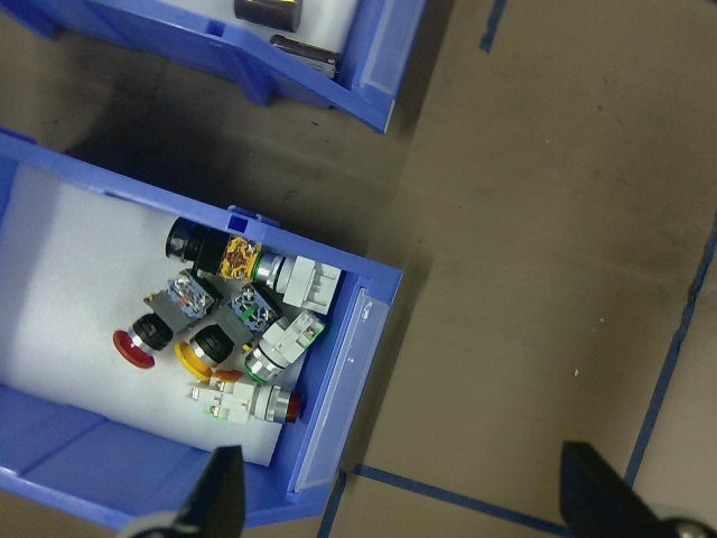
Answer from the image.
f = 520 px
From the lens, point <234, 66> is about 14 inches away.
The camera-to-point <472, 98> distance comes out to 17 inches.
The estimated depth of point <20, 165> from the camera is 16 inches.
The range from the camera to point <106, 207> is 16 inches.
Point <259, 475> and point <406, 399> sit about 5 inches from each other.
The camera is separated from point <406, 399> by 17 inches.
